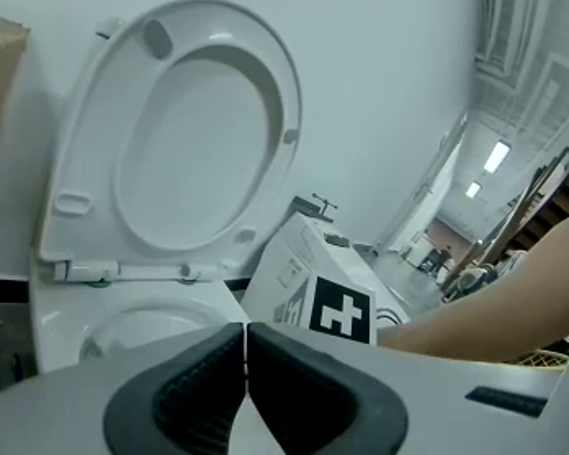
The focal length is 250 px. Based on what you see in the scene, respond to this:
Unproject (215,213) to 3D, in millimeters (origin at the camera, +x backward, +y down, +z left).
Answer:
(-394, -22, 114)

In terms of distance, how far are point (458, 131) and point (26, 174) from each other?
360.7 cm

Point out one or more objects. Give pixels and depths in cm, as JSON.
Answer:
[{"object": "raised seat", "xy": [192, 141], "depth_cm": 29.9}]

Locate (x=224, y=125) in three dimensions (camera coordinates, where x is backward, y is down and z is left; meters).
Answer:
(-0.323, -0.145, 0.082)

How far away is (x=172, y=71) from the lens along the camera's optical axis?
225 mm

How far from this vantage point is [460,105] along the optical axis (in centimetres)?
225.0

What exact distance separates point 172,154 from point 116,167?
0.079 m

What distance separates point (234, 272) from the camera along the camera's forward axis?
1.080 metres

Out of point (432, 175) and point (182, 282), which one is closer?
point (182, 282)

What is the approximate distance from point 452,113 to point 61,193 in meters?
2.979

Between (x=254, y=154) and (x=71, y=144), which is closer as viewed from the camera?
(x=71, y=144)

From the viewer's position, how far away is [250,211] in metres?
0.440

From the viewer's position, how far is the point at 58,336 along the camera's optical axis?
0.198 m

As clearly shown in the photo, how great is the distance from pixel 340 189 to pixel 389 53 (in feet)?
2.275

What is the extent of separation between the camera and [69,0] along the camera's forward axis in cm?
19.8

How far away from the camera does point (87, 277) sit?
0.854ft

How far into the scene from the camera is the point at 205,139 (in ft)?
1.024

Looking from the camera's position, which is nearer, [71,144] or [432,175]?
[71,144]
